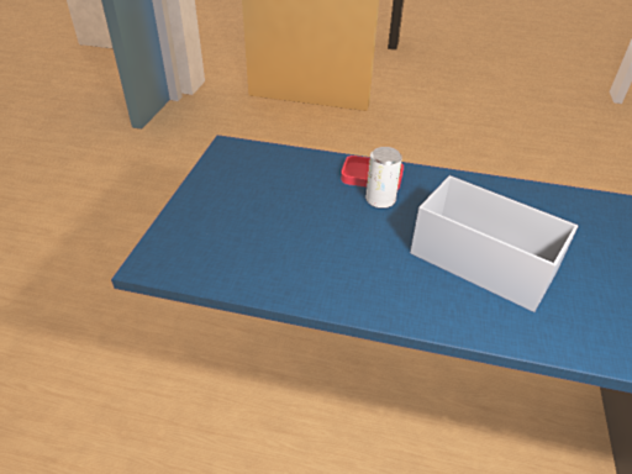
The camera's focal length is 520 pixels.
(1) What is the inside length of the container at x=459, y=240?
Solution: 24.6 cm
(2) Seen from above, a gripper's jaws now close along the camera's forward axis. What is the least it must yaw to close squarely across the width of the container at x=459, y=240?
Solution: 36 degrees
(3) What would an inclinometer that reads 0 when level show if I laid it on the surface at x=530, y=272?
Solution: 90 degrees
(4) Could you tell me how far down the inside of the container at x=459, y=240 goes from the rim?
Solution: 11.3 cm
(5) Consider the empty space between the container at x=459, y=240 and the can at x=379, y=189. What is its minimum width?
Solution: 10.6 cm
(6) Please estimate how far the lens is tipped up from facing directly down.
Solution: 48 degrees
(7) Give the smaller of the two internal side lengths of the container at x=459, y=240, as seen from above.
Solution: 12.2 cm
